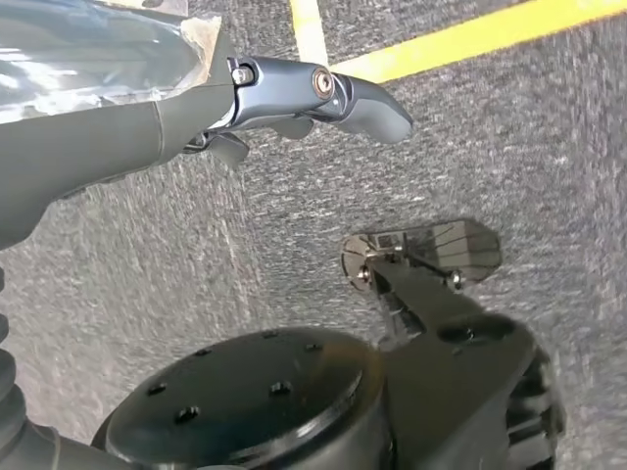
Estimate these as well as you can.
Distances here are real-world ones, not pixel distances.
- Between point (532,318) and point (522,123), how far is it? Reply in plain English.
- The distance of point (522,123) from point (532,318) is about 257 mm.
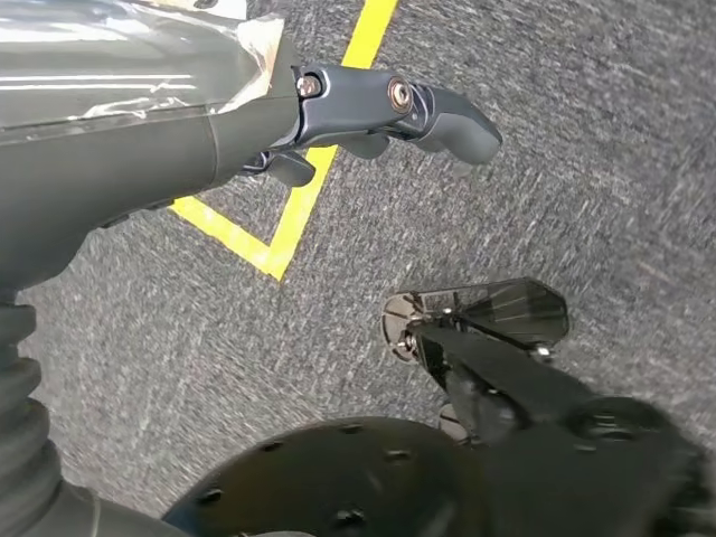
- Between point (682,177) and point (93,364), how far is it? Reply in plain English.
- The distance of point (93,364) from point (682,177) is about 906 mm.
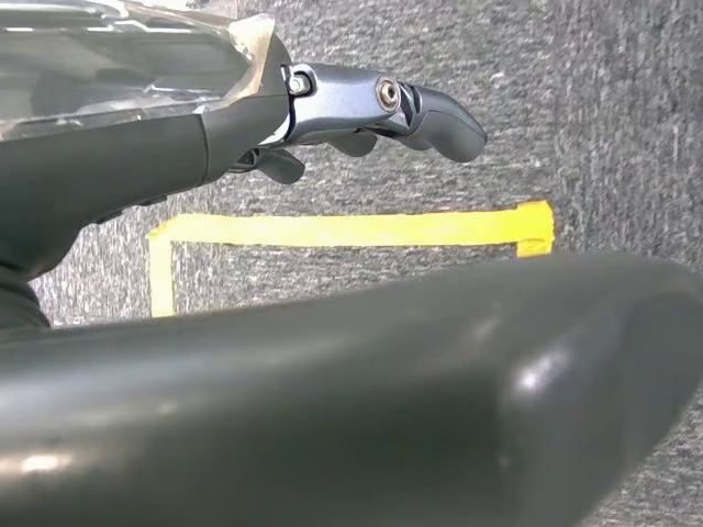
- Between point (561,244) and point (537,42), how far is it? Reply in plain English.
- The distance of point (537,42) from point (561,244) is about 258 mm.
